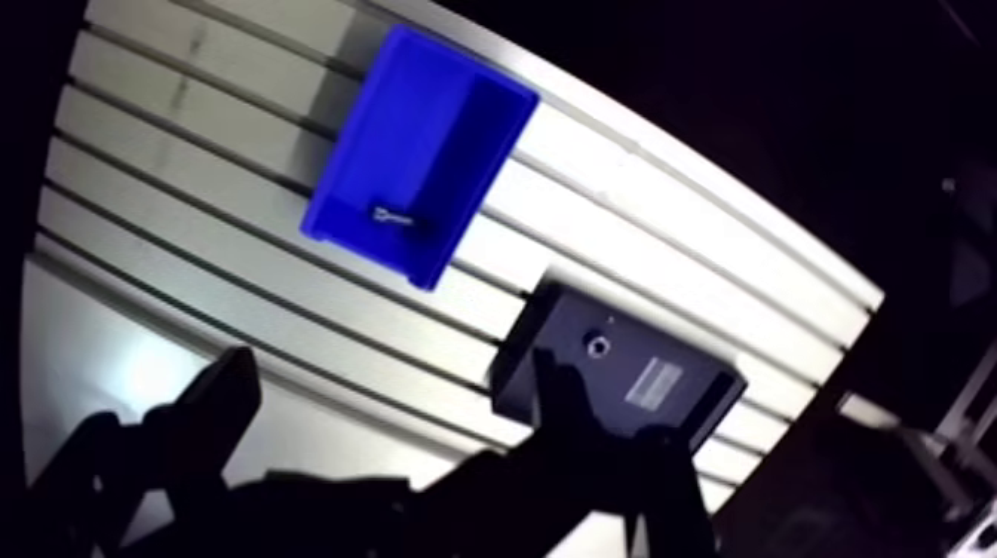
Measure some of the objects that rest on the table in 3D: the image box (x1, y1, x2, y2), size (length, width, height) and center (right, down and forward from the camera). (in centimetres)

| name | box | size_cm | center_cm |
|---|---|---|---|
| blue plastic bin | [301, 27, 539, 289] | [16.1, 10.8, 6.6] | [-6.1, -8.5, 39.0] |

